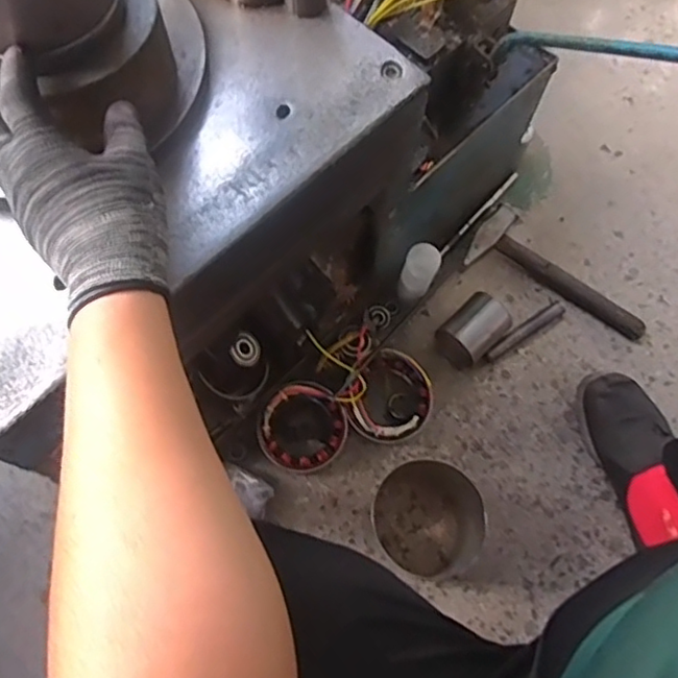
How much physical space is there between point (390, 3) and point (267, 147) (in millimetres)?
276

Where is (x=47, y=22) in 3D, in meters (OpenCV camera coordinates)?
(-0.187, -0.204, 0.389)

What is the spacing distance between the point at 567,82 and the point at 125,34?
0.88 metres

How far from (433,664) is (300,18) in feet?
1.71

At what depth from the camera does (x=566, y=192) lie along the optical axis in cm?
102.6

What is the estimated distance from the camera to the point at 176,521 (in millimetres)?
294

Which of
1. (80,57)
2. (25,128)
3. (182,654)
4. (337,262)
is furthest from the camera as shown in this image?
(337,262)

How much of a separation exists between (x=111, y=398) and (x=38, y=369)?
150 mm

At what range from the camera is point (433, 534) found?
83.4 cm

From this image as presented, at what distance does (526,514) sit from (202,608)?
0.66 metres

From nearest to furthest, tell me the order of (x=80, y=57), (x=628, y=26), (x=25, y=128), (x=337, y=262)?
(x=25, y=128), (x=80, y=57), (x=337, y=262), (x=628, y=26)

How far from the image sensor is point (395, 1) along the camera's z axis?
667 mm

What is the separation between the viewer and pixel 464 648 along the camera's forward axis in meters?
0.44

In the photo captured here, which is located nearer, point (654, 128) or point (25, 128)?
point (25, 128)

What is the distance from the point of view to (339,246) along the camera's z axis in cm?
80.7

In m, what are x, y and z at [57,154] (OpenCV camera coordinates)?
(-0.165, -0.108, 0.359)

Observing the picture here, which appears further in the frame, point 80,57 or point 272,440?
point 272,440

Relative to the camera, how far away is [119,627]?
266mm

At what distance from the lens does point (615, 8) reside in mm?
1159

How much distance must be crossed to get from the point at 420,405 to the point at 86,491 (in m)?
0.59

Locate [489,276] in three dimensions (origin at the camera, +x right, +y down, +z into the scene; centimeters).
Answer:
(22.7, -9.6, 96.4)

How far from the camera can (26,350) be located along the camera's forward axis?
17.53 inches

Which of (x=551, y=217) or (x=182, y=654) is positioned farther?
(x=551, y=217)
